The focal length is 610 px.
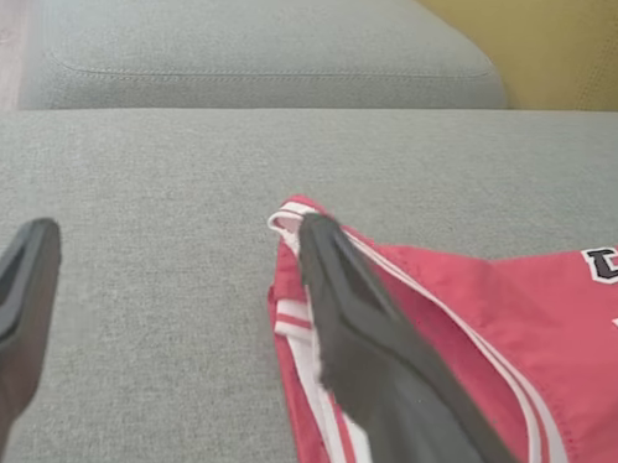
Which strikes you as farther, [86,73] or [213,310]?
[86,73]

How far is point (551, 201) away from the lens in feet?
1.332

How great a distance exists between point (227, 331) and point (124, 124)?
8.75 inches

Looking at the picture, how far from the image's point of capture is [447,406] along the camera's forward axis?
7.5 cm

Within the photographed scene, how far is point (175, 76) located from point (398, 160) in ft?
0.933

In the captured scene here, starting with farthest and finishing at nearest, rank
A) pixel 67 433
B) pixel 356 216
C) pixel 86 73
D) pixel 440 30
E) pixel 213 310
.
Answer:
pixel 440 30
pixel 86 73
pixel 356 216
pixel 213 310
pixel 67 433

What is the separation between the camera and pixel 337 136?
44.7 cm

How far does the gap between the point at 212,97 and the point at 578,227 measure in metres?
0.367

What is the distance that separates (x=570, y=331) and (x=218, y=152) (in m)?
0.224

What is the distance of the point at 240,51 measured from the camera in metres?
0.638

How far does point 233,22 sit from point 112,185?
39.1cm

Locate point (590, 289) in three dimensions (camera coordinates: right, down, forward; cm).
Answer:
(11.8, 2.4, 29.1)

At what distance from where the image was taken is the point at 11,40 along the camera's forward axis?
1.416 metres

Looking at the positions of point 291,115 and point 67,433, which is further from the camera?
point 291,115

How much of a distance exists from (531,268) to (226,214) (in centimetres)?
15.0

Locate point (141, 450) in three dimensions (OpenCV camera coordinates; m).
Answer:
(-0.060, 0.080, 0.218)

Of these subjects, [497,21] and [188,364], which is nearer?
[188,364]

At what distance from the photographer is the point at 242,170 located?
1.245ft

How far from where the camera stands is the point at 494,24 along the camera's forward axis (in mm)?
831

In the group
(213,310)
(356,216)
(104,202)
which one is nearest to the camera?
(213,310)

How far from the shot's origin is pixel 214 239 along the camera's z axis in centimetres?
31.5

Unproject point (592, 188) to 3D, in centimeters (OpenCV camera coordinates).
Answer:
(17.8, -2.9, 43.1)

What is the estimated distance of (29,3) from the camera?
1656mm
